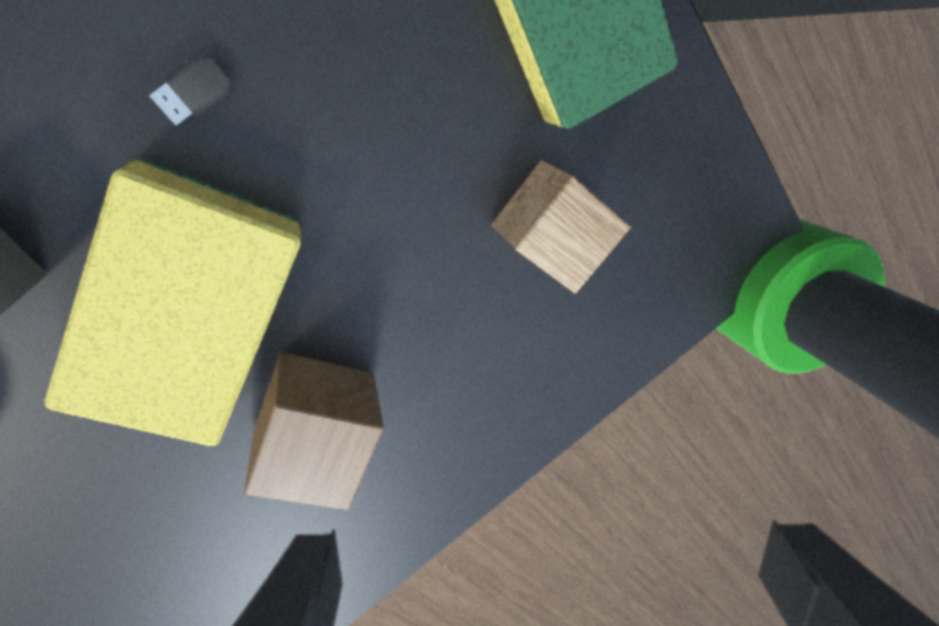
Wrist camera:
In the wrist image, what vertical offset does the cube seen at <560, 225> have from the end effector's pointing axis, in centimetres? No need to be exact. Positive means up. +2
what's the forward distance to the cube seen at <314, 433> from the fingertips along the gripper's axis
Answer in centimetres. No need to be exact. 13
How do I reposition the tool tip sideways and up or down so it's aimed at the plug, in centimetres? No need to be exact. Count left and up as positive. +13, +8
How far in front of the tool tip does the plug sit along the gripper's pointing direction, ignoring sideways offset, in centimetres? No need to be exact. 16
How far must the end effector move forward until its tips are level with the sponge seen at <172, 305>, in centimetres? No need to be exact. 13
Fingertips to the sponge seen at <576, 8>, what's the distance, in centimetres? No need to be exact. 21
